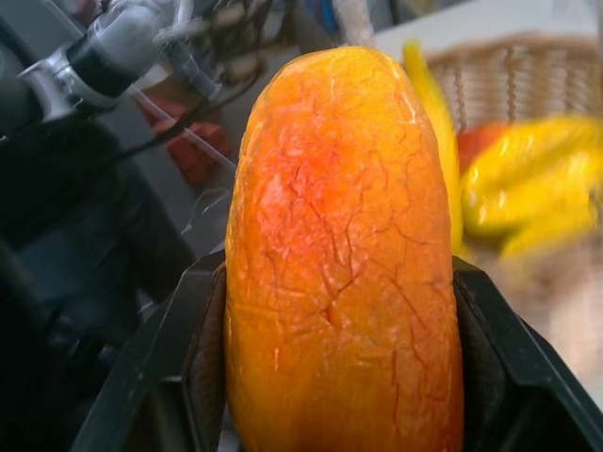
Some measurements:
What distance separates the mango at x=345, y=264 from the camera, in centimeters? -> 5.9 centimeters
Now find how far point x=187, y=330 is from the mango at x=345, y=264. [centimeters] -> 2.9 centimeters
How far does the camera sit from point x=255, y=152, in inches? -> 2.8 inches
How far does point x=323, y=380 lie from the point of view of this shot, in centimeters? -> 5.7 centimeters
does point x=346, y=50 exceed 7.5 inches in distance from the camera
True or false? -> false
